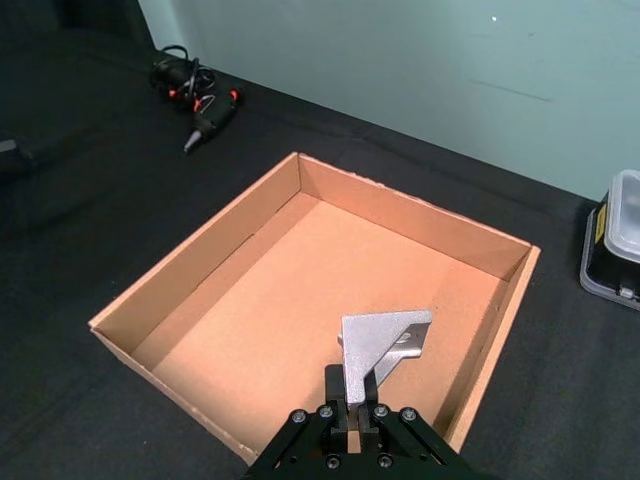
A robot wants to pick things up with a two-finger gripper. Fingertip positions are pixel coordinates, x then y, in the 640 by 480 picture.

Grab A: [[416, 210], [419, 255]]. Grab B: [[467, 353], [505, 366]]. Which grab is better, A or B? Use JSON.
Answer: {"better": "B", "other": "off_balance"}

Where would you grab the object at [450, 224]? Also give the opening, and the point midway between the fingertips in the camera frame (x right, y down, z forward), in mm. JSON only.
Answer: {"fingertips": [[451, 323], [537, 357]], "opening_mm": 53, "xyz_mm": [109, 62, 245]}

